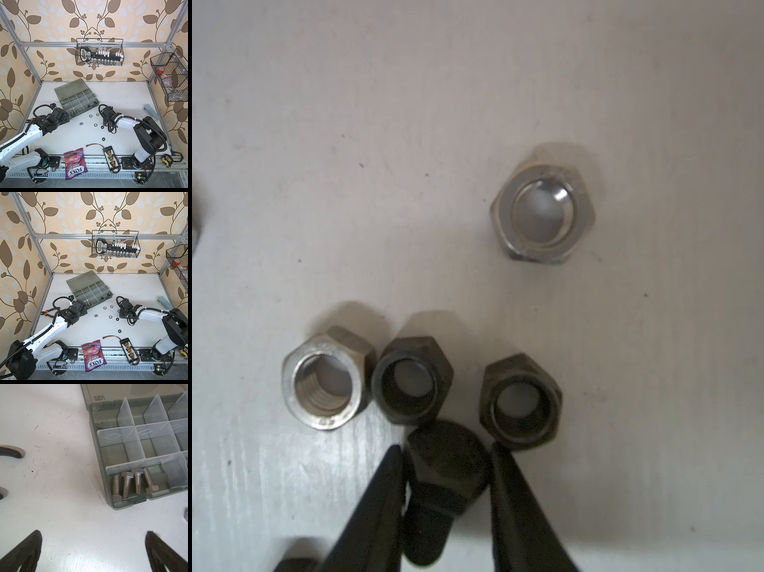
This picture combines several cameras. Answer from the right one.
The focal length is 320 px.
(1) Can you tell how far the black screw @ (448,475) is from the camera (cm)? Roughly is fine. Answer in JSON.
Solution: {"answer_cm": 8}
